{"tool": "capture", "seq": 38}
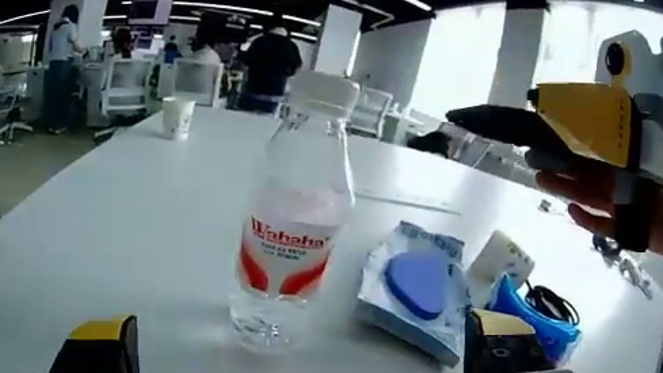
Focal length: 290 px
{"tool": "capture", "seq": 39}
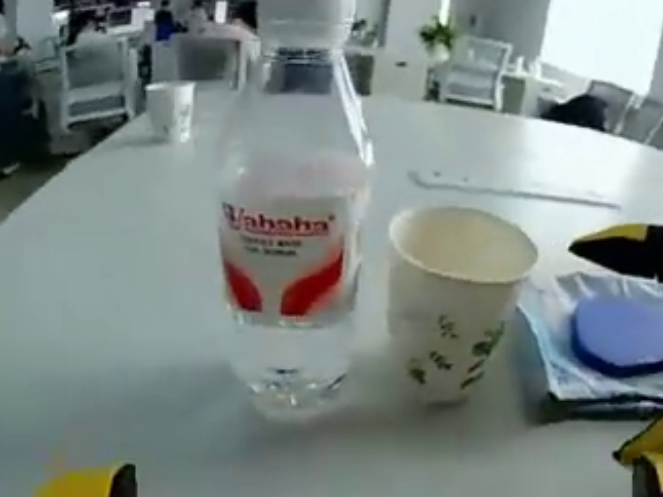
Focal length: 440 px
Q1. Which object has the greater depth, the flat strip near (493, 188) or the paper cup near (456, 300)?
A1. The flat strip

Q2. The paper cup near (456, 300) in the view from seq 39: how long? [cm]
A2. About 9.6 centimeters

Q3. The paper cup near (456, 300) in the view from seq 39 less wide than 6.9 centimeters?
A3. Yes

